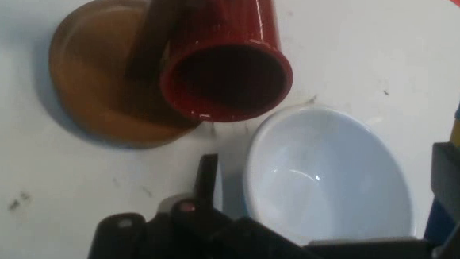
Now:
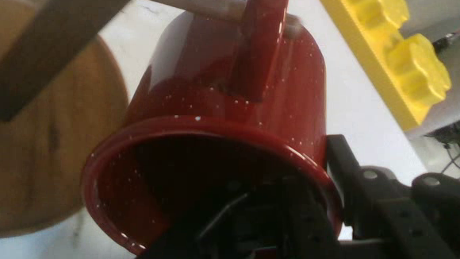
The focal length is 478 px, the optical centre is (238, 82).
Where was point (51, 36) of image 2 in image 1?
[156, 21]
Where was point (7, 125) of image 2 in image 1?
[150, 83]
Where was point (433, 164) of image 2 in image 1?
out of view
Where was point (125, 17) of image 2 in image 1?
out of view
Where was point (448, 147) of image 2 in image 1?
out of view
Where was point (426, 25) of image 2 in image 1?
out of view
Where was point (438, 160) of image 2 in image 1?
out of view
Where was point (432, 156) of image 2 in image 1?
out of view
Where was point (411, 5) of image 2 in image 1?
out of view
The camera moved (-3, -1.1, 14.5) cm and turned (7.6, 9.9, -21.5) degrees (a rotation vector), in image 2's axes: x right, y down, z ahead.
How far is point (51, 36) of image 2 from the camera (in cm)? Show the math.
Match in image 1: (156, 21)
Lens distortion: small
Without the rotation = (156, 21) rotated by (-7.6, -9.9, 21.5) degrees = (89, 40)
Parallax in x = 89 - 51 = 38 px
Pixels from centre = 89 - 238 = -149 px
Depth = (focal length * move right - pixels from centre * move ahead) / parallax = (478 * (-3) - (-149) * 14.5) / 38 = (-1434 - (-2160.5)) / 38 = 726.5 / 38 = 19.1 cm
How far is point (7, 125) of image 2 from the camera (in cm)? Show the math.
Match in image 1: (150, 83)
Lens distortion: small
Without the rotation = (150, 83) rotated by (-7.6, -9.9, 21.5) degrees = (56, 97)
Parallax in x = 56 - 7 = 49 px
Pixels from centre = 56 - 238 = -182 px
Depth = (focal length * move right - pixels from centre * move ahead) / parallax = (478 * (-3) - (-182) * 14.5) / 49 = (-1434 - (-2639)) / 49 = 1205 / 49 = 24.6 cm
